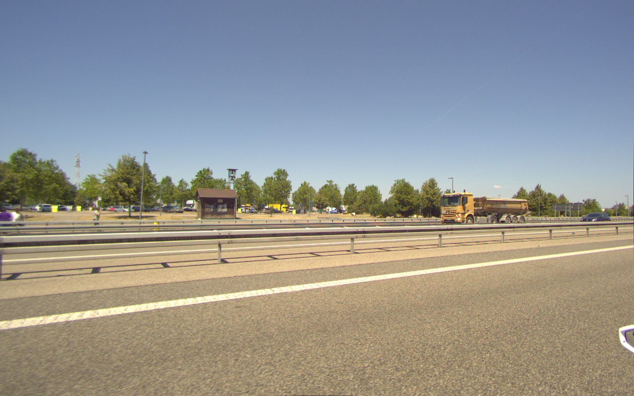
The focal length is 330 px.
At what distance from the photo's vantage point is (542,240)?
14.1 metres

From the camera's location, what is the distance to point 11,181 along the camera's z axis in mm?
32599

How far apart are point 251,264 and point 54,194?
84.3 m

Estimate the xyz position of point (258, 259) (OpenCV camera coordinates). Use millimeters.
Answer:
(-1548, 1450, 8256)

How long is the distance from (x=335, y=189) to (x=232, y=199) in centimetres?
3955

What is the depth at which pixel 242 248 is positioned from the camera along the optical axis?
10.7 metres

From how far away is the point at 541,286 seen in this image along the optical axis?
6.03 meters

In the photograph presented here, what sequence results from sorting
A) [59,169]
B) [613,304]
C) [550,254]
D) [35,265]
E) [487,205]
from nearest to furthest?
[613,304]
[35,265]
[550,254]
[487,205]
[59,169]

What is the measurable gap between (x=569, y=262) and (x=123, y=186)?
40.1m

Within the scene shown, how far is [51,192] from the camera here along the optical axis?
2763 inches

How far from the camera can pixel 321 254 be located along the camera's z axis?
9531mm

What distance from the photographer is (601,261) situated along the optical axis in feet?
29.3

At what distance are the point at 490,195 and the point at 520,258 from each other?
26937 mm

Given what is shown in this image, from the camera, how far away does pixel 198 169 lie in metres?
64.7

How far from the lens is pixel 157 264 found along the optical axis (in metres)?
7.51

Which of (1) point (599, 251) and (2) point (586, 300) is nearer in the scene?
(2) point (586, 300)

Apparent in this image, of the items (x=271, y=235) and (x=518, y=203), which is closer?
(x=271, y=235)

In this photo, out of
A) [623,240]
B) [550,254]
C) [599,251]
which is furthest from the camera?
[623,240]

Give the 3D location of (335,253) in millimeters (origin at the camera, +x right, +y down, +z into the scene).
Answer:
(460, 1498, 9480)

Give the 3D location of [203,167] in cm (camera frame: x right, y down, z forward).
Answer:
(-2300, -627, 6480)

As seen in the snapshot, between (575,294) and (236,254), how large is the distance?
761 cm

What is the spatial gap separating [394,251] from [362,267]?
295cm

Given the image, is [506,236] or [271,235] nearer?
[271,235]
